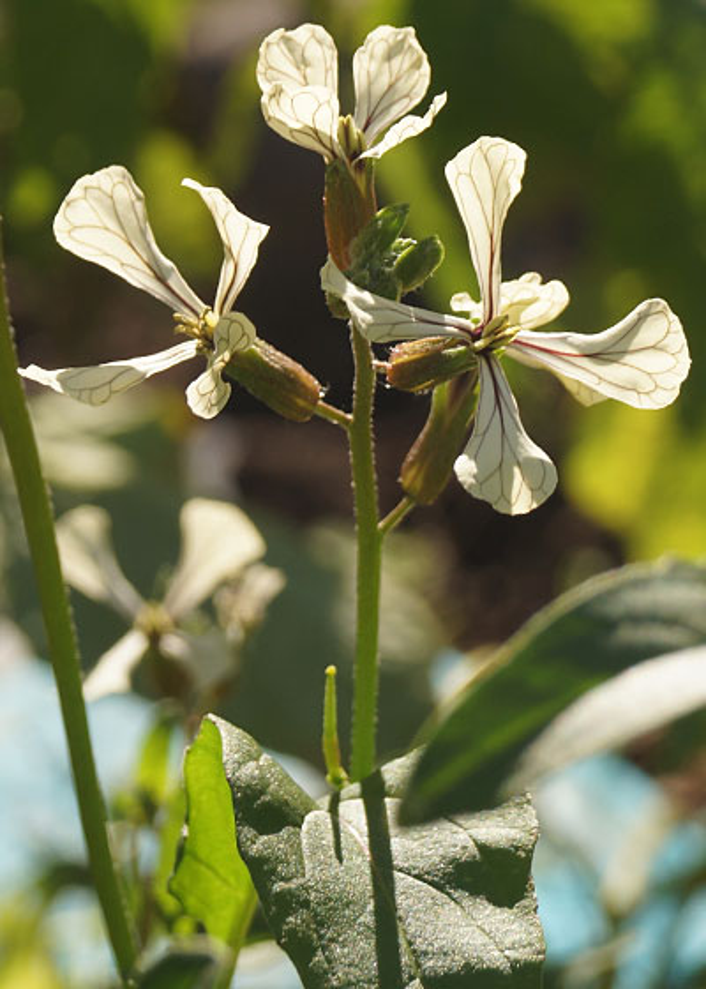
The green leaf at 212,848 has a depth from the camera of 17.3cm.
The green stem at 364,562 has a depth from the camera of 17.0cm.
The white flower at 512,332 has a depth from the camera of 17.1cm.
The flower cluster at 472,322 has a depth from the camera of 17.6cm.
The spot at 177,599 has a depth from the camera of 22.3cm.
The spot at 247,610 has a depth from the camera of 22.5cm.
